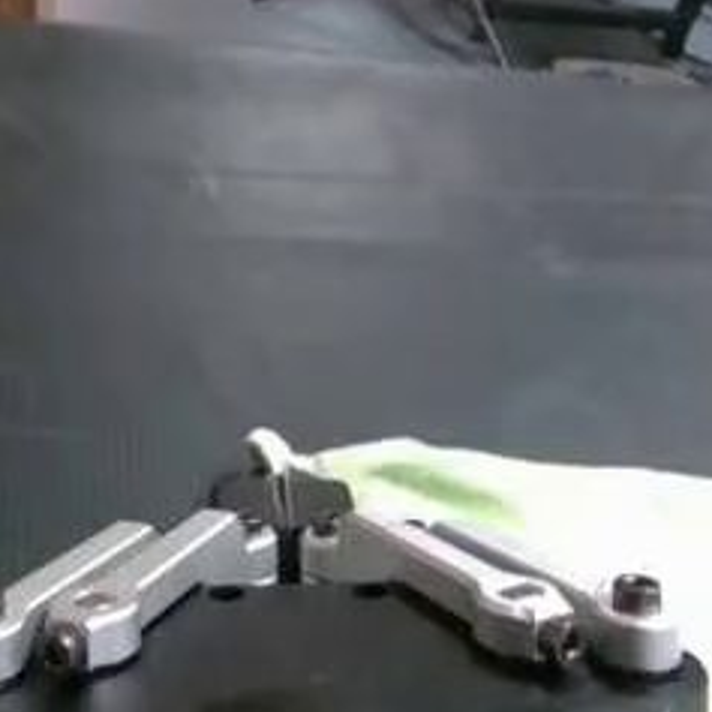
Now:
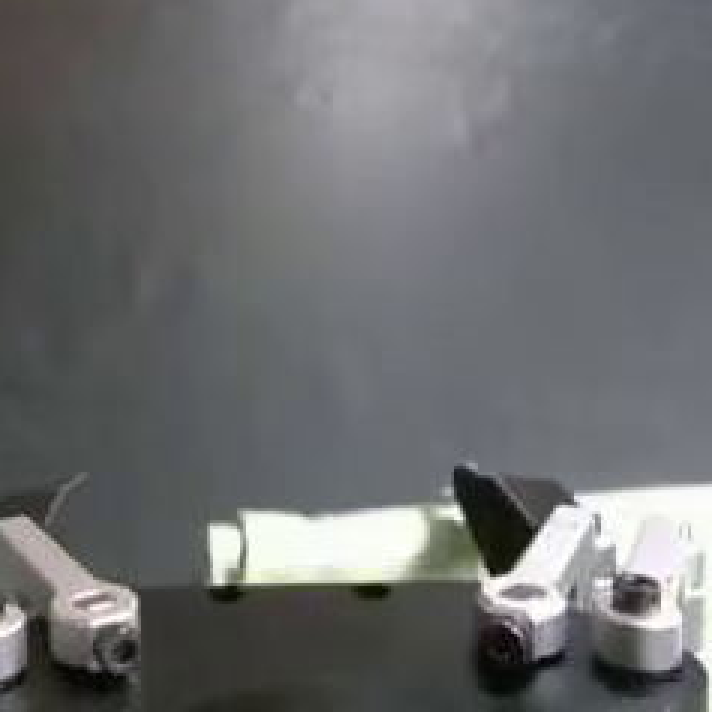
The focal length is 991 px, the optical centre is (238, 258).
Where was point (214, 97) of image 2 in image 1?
[71, 371]
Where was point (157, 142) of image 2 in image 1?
out of view
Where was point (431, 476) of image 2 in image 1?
out of view
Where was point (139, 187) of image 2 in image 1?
out of view
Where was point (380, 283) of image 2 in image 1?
out of view
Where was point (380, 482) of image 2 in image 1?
out of view
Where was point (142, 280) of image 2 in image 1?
out of view
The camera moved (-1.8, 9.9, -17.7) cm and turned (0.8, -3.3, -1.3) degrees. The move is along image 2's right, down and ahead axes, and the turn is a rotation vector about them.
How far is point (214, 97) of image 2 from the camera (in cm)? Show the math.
In image 1: (71, 371)
Lens distortion: small
Corrected for the turn = (71, 371) rotated by (-0.8, 3.3, 1.3) degrees = (126, 381)
Disparity in y = 381 − 97 = 284 px
Pixels from centre = 381 − 258 = 123 px
Depth = (focal length × move down − pixels from centre × move ahead) / disparity = (991 × 9.9 − 123 × (-17.7)) / 284 = (9810.9 − (-2177.1)) / 284 = 11988 / 284 = 42.2 cm
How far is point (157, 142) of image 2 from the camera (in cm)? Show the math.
In image 1: out of view, so can't triangulate
Depth by eye ≈ 38.9 cm
